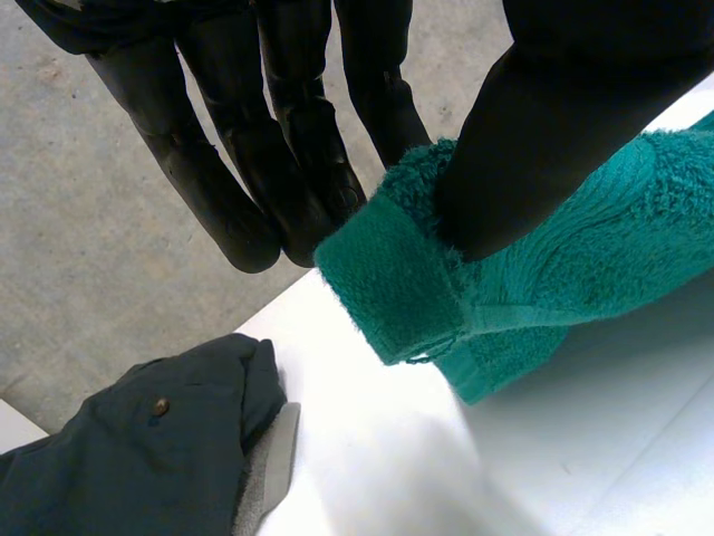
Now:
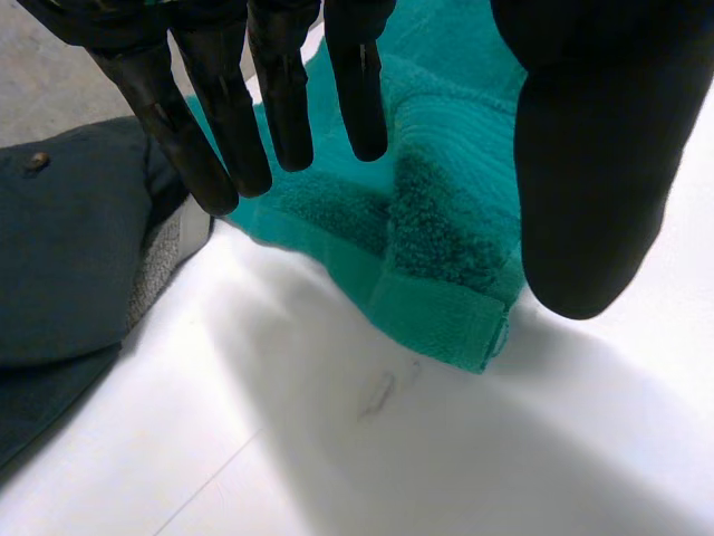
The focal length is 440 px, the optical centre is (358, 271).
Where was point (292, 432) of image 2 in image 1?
out of view
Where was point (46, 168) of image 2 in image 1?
[166, 413]
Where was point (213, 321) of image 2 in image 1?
out of view
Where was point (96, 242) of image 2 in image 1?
[198, 509]
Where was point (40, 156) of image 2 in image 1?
[163, 402]
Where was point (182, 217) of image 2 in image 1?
[266, 471]
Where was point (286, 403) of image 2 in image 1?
out of view
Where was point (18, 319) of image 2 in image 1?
out of view
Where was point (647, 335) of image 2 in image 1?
out of view
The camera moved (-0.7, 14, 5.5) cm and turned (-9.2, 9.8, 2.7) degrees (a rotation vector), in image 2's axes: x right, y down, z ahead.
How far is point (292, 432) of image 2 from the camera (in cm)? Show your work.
Match in image 1: out of view, so can't triangulate
Depth ≈ 15.3 cm
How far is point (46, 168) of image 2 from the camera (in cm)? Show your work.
Match in image 1: (166, 413)
Lens distortion: small
Corrected for the turn = (166, 413) rotated by (9.2, -9.8, -2.7) degrees = (85, 359)
Disparity in y = 359 − 168 = 191 px
Pixels from centre = 359 − 271 = 88 px
Depth = (focal length × move down − pixels from centre × move ahead) ÷ disparity = (440 × 14 − 88 × 5.5) ÷ 191 = (6160 − 484) ÷ 191 = 5676 ÷ 191 = 29.7 cm
